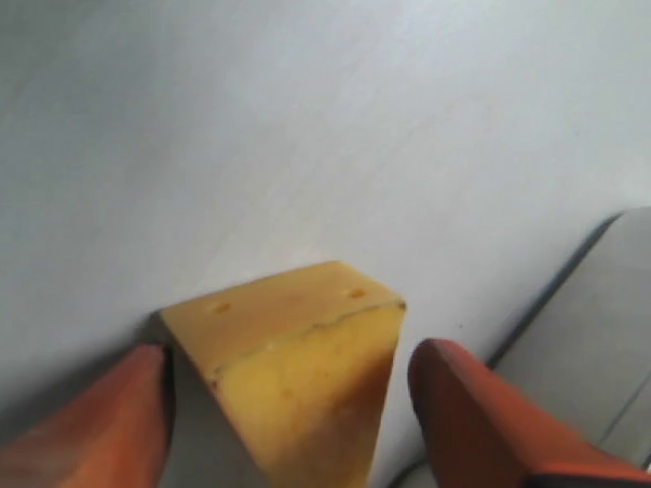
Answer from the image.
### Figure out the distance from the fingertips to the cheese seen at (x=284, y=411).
I estimate 1.3 centimeters.

